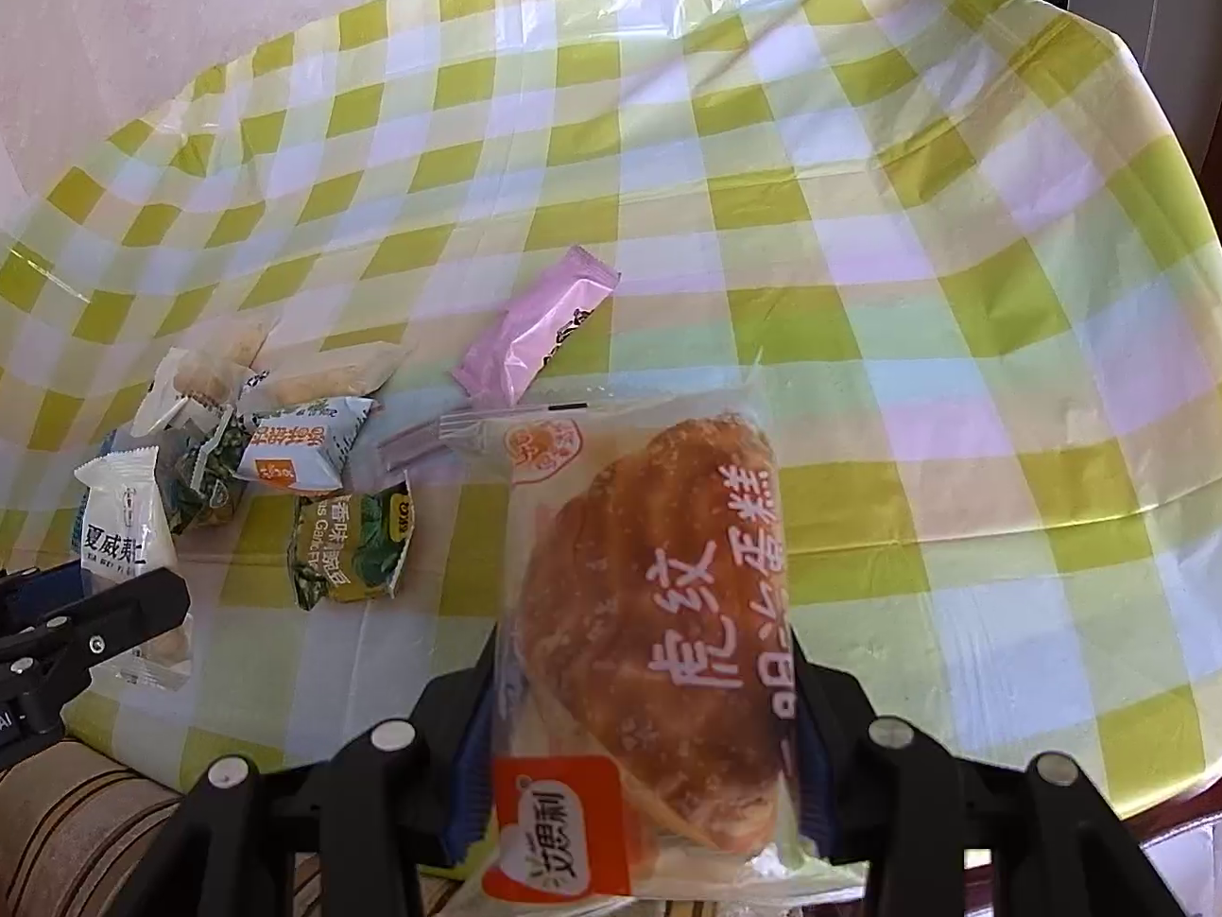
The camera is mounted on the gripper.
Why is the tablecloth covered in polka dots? It isn't; it's checked.
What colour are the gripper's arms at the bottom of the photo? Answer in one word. Black
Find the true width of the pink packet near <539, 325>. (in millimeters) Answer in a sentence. The span of the pink packet near <539, 325> from edge to edge is 29 mm.
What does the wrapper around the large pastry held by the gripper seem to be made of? It seems to be made of clear plastic.
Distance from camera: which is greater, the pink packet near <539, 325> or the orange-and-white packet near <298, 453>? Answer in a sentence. Of the pair the pink packet near <539, 325> and the orange-and-white packet near <298, 453>, the one farther out is the pink packet.
